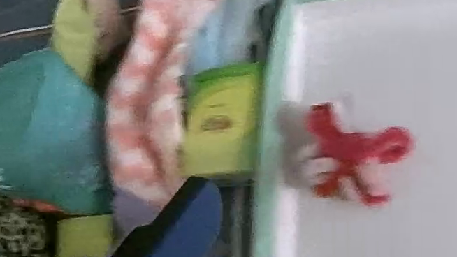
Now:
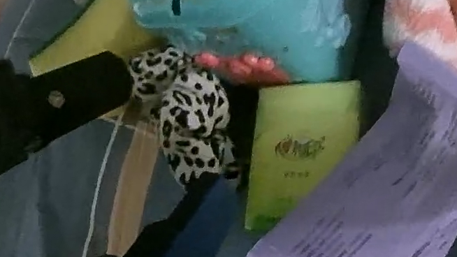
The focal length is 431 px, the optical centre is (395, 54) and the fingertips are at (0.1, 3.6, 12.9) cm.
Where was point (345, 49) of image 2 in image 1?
[100, 191]
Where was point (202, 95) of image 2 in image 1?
[19, 228]
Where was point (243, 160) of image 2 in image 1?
out of view
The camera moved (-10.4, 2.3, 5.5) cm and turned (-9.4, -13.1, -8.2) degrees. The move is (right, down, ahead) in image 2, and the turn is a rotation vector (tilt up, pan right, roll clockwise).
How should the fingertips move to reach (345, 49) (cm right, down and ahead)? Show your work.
In image 1: (100, 191)
Lens distortion: too large to triangulate
Depth: about 18.4 cm
Right of the camera = (x - centre x) * depth / focal length = (345 - 395) * 18.4 / 431 = -2.1 cm
Down from the camera = (y - centre y) * depth / focal length = (49 - 54) * 18.4 / 431 = -0.2 cm
Offset = (right, down, depth) - fingertips = (-2.1, -0.2, 18.4) - (0.1, 3.6, 12.9) = (-2.2, -3.8, 5.5) cm
Between the fingers? no
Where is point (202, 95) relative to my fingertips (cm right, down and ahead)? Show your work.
In image 1: (19, 228)
Lens distortion: too large to triangulate
Depth: about 16.0 cm
Right of the camera: about -7.7 cm
Down from the camera: about 1.6 cm
Offset = (right, down, depth) - fingertips = (-7.7, 1.6, 16.0) - (0.1, 3.6, 12.9) = (-7.8, -2.0, 3.1) cm
Between the fingers? no
